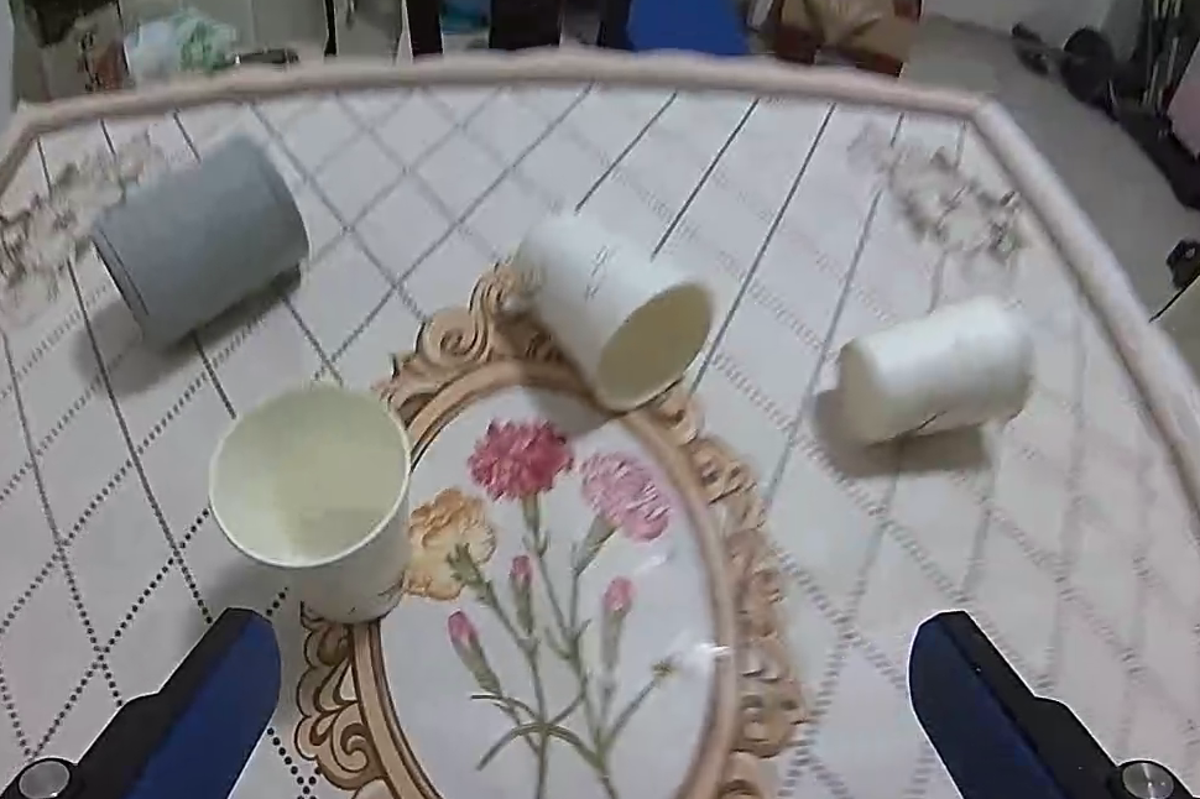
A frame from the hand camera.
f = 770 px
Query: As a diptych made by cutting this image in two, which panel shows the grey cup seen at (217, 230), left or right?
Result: Left.
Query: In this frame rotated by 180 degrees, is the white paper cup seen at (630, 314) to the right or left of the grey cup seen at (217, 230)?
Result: Left.
